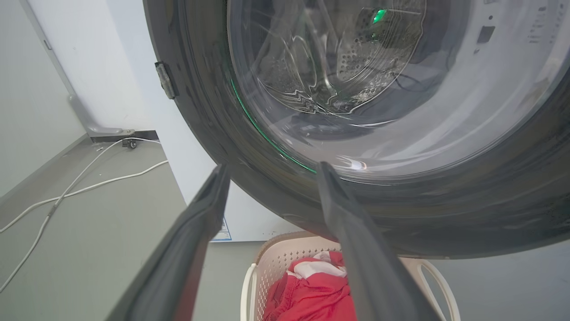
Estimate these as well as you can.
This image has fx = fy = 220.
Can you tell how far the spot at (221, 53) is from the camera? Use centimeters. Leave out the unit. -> 28
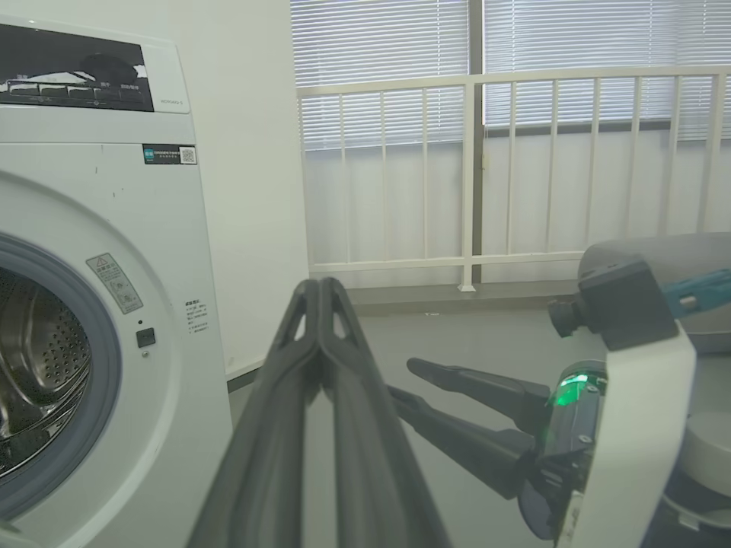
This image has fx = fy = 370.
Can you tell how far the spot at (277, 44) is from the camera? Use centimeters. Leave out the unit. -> 116
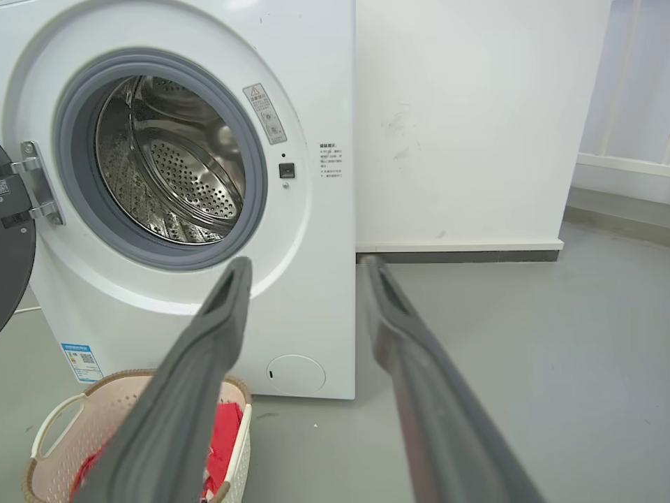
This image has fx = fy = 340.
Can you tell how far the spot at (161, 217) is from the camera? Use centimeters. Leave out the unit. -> 84
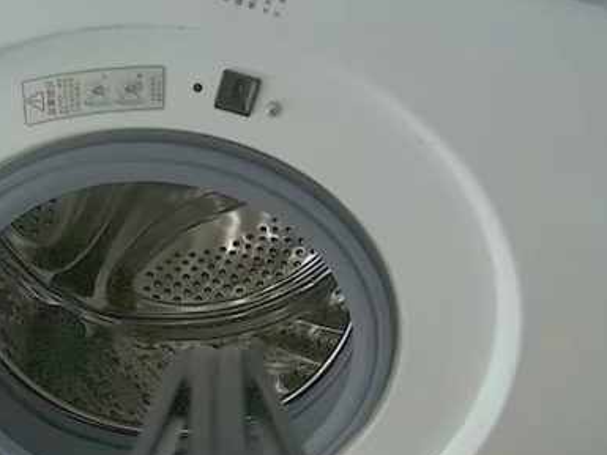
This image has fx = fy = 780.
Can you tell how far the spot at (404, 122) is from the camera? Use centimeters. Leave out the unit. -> 46
